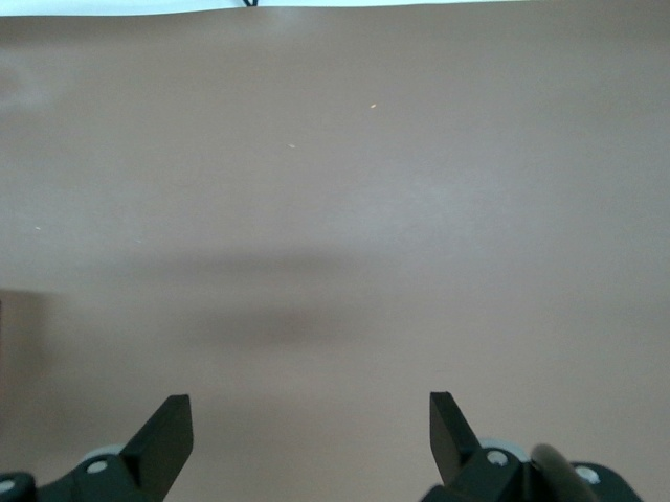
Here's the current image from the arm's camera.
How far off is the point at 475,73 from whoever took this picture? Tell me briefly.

Its depth is about 51.2 cm.

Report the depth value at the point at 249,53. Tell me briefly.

Somewhere near 52.7 cm.

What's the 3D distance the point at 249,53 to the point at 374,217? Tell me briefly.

Just about 26.9 cm.

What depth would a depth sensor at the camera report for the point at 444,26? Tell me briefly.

51.2 cm.

